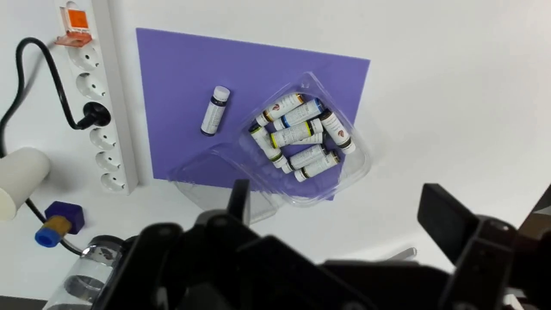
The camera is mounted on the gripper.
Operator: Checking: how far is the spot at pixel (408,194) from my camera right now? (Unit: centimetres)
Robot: 58.1
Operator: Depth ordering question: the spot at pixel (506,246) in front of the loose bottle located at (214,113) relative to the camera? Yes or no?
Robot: yes
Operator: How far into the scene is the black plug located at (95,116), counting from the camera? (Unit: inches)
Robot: 18.0
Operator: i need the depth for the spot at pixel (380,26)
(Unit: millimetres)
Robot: 425
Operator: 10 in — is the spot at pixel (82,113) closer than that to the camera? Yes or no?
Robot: no
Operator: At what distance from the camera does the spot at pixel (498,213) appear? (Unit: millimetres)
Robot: 601
